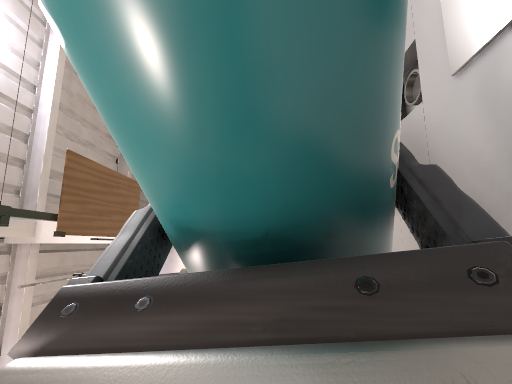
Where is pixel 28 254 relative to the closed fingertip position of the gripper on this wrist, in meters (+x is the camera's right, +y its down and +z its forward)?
(-2.581, 0.715, 2.990)

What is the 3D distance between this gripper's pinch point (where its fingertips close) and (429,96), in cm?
12.6

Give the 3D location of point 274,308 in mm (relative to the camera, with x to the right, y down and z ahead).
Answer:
(4, 24, 57)

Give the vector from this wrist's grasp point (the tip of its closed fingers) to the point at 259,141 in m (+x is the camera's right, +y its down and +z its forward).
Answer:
(-0.010, -0.003, -0.088)

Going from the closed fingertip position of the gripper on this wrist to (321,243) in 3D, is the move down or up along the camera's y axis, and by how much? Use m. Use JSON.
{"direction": "down", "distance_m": 0.024}

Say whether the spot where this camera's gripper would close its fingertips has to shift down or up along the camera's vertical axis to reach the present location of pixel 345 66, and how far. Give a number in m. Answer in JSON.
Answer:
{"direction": "up", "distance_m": 0.019}

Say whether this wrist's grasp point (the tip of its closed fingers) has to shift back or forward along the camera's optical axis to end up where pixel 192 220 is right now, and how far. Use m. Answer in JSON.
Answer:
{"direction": "back", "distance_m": 0.068}

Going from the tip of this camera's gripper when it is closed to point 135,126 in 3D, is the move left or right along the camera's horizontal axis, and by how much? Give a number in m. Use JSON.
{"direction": "left", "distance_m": 0.041}

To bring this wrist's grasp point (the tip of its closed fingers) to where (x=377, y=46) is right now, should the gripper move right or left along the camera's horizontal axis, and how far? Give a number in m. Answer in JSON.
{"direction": "right", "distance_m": 0.017}

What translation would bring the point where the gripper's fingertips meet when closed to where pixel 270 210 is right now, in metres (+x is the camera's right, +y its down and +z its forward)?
(-0.007, 0.014, -0.077)

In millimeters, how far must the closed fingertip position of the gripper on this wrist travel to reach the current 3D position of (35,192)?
4064

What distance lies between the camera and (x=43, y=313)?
2.78 inches

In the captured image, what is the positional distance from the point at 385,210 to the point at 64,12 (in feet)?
0.340

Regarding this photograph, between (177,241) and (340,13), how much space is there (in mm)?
83

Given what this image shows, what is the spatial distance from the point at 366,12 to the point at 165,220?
8.1cm

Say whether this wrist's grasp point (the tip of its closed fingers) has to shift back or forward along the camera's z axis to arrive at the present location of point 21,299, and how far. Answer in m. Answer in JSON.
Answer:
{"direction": "forward", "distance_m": 2.904}

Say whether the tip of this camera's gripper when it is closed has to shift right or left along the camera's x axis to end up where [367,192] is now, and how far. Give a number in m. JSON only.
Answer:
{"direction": "right", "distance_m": 0.023}

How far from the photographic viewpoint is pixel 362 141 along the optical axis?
0.073 m

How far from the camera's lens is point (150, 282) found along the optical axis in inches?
2.81

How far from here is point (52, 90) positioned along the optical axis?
350.7 cm
